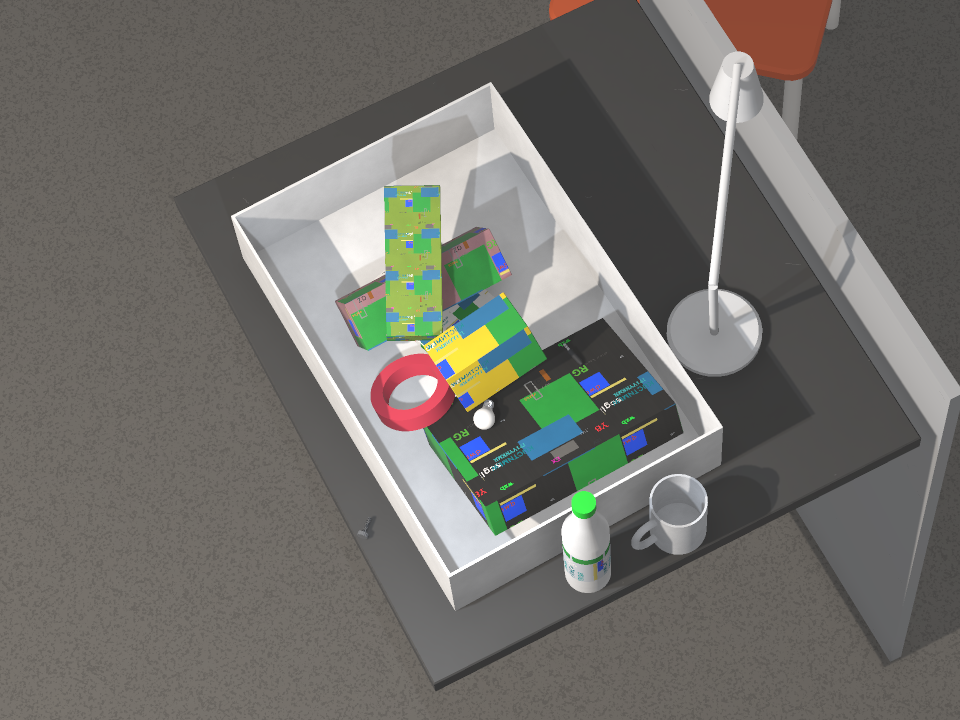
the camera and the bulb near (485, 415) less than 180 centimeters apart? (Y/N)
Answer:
N
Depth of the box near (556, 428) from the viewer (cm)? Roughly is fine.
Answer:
352
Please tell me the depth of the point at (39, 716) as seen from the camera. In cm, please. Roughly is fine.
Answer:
445
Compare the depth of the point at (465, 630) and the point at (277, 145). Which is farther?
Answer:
point at (277, 145)
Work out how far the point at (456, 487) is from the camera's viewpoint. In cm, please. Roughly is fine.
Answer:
360
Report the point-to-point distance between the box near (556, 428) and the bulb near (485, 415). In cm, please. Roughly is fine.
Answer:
9
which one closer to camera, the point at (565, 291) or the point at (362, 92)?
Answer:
point at (565, 291)
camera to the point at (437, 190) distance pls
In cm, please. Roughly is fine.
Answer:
358
